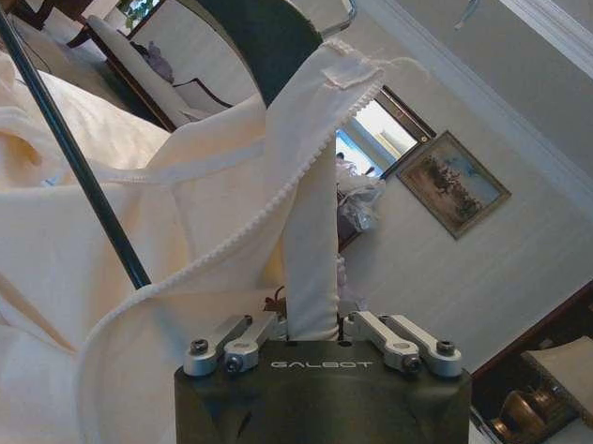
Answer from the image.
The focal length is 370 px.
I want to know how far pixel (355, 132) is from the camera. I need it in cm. Approximately 347.4cm.
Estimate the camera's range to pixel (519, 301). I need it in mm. I'd say 3174mm.
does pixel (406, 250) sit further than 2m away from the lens Yes.
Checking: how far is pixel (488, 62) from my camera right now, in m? Close to 3.003m.
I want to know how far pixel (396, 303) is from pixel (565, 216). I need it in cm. My estimate is 160.2cm.
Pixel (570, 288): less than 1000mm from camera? No.
